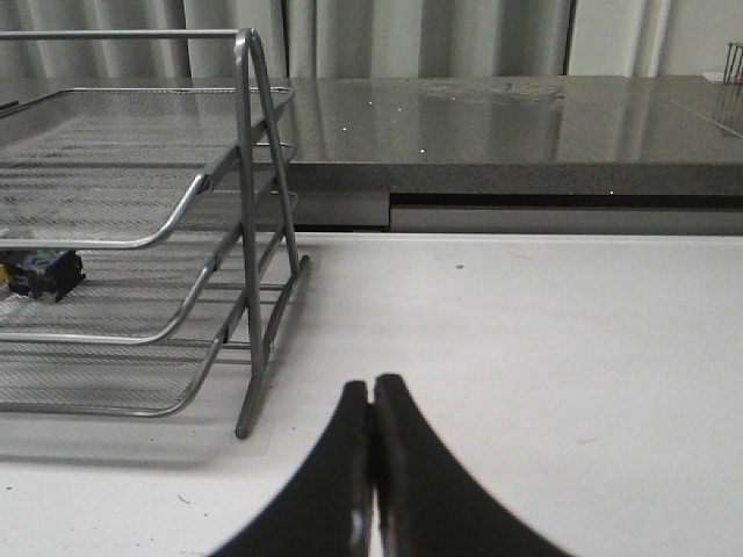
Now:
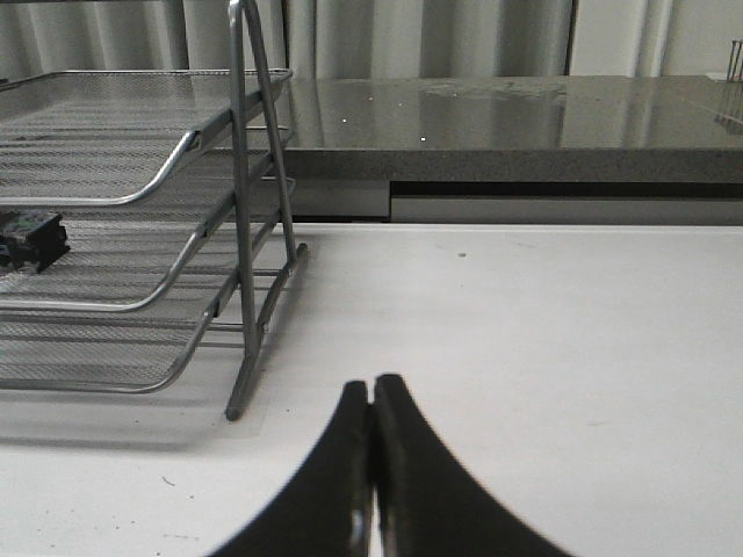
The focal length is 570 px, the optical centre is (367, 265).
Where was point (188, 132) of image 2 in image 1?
[199, 175]
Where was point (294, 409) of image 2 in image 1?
[299, 427]
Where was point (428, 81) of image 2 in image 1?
[428, 82]
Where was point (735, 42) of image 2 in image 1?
[732, 44]
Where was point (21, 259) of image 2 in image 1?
[40, 289]
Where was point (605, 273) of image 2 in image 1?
[597, 285]
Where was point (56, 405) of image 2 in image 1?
[75, 424]
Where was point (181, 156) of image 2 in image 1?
[192, 199]
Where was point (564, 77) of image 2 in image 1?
[563, 77]
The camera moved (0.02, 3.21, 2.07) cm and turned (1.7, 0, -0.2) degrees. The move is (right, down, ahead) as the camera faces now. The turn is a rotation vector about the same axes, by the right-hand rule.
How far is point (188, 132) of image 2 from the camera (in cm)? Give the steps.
Match in image 1: (199, 175)
Lens distortion: small
Corrected for the turn = (199, 175) rotated by (-1.7, 0, 0.2) degrees = (200, 192)
Shift in y = 192 − 132 = 60 px
Pixels from centre = 192 − 265 = -73 px
Depth = (focal length × move down − pixels from centre × move ahead) ÷ shift = (570 × 3.21 − (-73) × 2.07) ÷ 60 = (1829.7 − (-151.11)) ÷ 60 = 1980.81 ÷ 60 = 33.0 cm
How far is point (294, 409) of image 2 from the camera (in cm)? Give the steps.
Match in image 1: (299, 427)
Lens distortion: small
Corrected for the turn = (299, 427) rotated by (-1.7, 0, 0.2) degrees = (298, 445)
Shift in y = 445 − 409 = 36 px
Pixels from centre = 445 − 265 = 180 px
Depth = (focal length × move down − pixels from centre × move ahead) ÷ shift = (570 × 3.21 − 180 × 2.07) ÷ 36 = (1829.7 − 372.6) ÷ 36 = 1457.1 ÷ 36 = 40.5 cm
